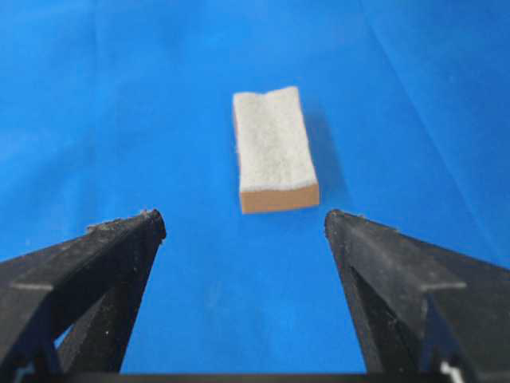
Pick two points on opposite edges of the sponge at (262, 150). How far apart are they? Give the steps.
Real size ≈ 5.3 cm
Edge pixels: (238, 154), (308, 145)
Apparent size = sqrt((308 - 238)^2 + (154 - 145)^2) = 71 px
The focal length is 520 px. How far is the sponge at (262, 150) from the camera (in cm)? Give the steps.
Distance = focal length * real size / apparent size = 520 * 5.3 / 71 = 38.8 cm
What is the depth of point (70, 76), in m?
0.517
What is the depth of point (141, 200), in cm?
40.5
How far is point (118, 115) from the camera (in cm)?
47.1
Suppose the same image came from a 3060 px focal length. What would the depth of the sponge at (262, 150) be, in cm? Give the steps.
Distance = focal length * real size / apparent size = 3060 * 5.3 / 71 = 228.4 cm
